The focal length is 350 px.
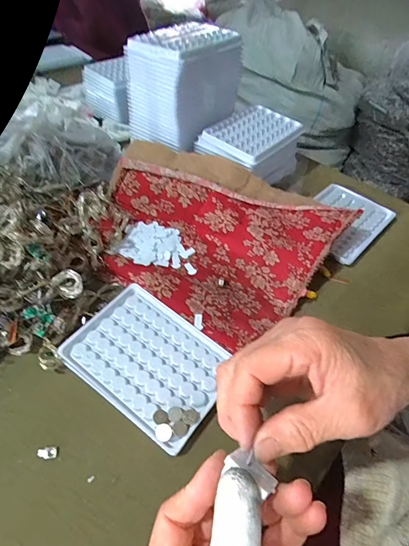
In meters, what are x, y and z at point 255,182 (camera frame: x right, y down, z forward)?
(0.063, -0.112, 0.441)

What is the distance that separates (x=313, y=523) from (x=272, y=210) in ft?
1.03

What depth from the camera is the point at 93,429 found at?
0.28 metres

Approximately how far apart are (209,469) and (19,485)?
0.507 ft

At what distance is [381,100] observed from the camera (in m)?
1.40

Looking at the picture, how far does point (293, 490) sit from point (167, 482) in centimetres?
11.1

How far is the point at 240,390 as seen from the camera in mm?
193

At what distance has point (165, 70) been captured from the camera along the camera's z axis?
15.98 inches

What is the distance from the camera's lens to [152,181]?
1.433 ft

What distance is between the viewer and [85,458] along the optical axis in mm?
265

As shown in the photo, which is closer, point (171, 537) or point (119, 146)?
point (171, 537)

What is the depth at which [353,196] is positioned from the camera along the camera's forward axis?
0.49 meters

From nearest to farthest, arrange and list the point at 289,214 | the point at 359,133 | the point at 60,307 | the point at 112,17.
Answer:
the point at 60,307, the point at 289,214, the point at 112,17, the point at 359,133

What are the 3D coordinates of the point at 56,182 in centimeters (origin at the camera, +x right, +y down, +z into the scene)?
(-18.6, -11.3, 44.6)

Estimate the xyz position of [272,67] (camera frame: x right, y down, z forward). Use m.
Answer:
(0.272, -0.816, 1.407)

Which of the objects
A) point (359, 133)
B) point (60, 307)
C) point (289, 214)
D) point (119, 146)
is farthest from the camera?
point (359, 133)

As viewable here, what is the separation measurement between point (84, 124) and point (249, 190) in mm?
234

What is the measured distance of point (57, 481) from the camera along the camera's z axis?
25.5 centimetres

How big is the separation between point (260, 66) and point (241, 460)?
5.044ft

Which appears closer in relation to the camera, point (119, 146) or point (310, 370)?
point (310, 370)

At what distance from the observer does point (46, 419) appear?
0.924ft

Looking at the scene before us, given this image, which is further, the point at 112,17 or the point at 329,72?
the point at 329,72

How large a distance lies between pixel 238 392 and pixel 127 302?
6.87 inches
